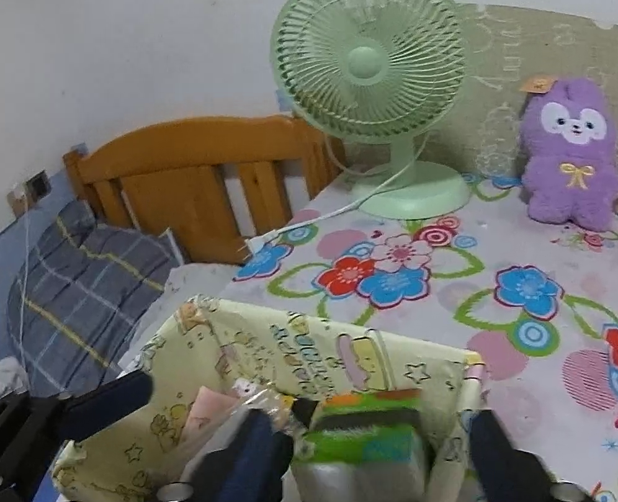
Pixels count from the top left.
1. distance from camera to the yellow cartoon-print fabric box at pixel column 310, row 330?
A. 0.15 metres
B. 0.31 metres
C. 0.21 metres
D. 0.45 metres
C
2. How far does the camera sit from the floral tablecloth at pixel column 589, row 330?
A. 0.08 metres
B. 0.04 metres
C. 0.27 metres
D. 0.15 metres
C
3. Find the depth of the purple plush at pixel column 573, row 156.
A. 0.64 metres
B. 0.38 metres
B
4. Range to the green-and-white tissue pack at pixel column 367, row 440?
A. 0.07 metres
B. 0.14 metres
B
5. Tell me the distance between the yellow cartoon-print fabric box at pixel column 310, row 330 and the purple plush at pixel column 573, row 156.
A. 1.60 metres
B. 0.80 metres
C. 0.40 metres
C
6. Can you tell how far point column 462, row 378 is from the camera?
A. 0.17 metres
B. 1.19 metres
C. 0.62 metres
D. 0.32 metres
A
